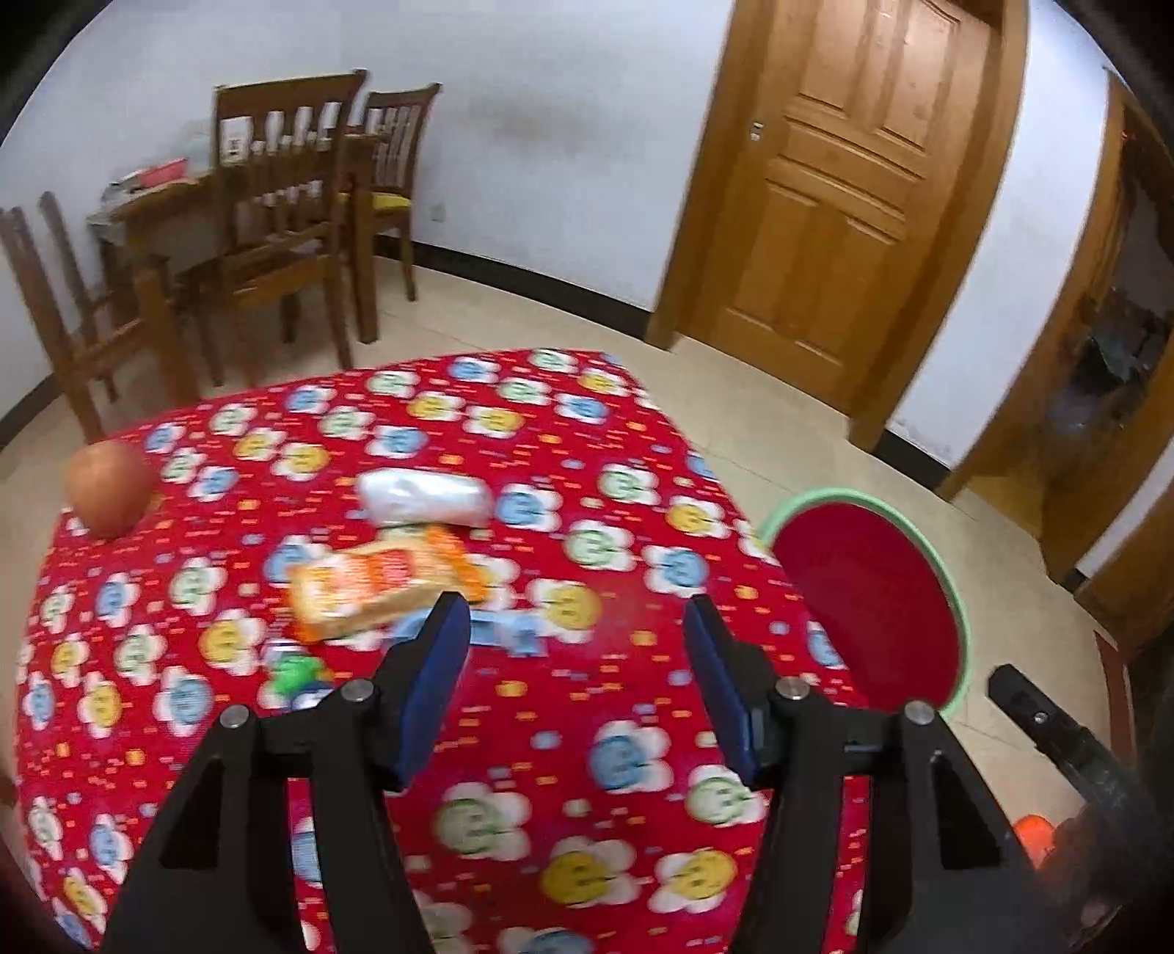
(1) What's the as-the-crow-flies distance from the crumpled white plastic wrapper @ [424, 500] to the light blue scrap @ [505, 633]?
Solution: 9 cm
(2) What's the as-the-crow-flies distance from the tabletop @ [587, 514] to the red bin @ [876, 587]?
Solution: 35 cm
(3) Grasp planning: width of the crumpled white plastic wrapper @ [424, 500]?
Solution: 3 cm
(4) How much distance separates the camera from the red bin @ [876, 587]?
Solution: 41 cm
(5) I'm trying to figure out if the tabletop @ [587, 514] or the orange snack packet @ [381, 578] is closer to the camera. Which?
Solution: The orange snack packet
